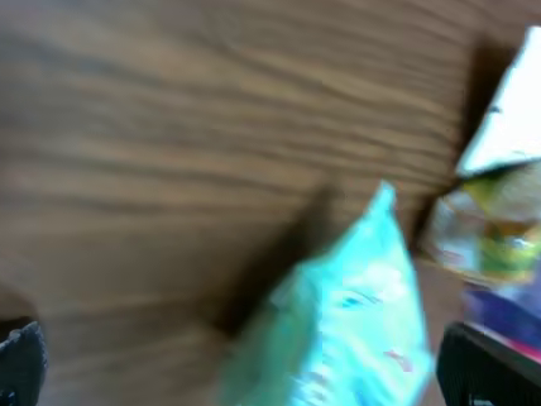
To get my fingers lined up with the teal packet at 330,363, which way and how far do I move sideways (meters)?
My estimate is 0.026 meters to the right.
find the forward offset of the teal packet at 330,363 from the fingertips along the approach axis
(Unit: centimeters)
1.2 centimeters.
